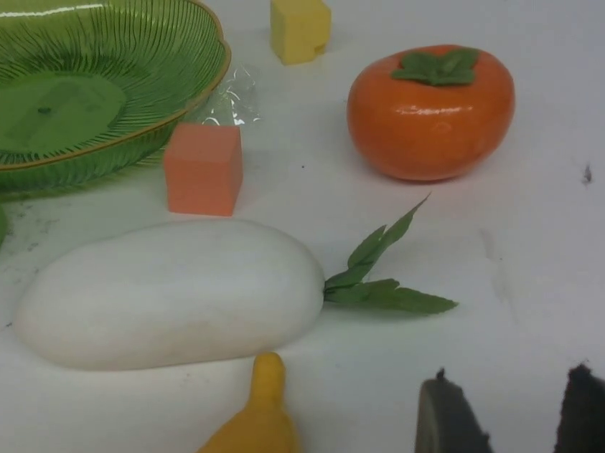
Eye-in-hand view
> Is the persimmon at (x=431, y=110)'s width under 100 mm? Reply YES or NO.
YES
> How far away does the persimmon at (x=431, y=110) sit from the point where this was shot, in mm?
326 mm
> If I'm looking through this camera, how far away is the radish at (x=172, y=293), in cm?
25.9 cm
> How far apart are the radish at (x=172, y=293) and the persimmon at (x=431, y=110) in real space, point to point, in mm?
164 mm
